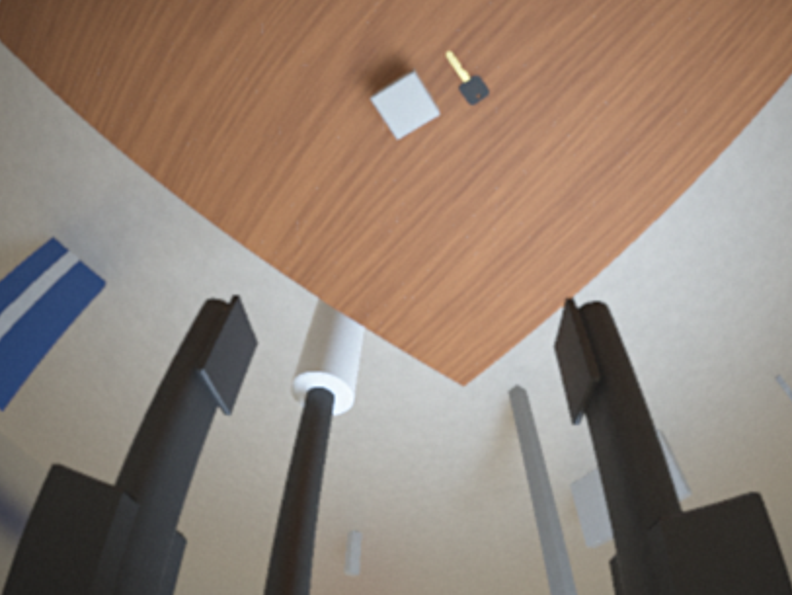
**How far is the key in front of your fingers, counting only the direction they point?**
Approximately 33.4 centimetres.

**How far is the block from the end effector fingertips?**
Approximately 29.2 centimetres.

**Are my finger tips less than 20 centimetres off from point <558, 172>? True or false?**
False.

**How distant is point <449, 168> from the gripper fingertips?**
Approximately 34.5 centimetres.

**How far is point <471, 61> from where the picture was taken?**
Approximately 37.5 centimetres.

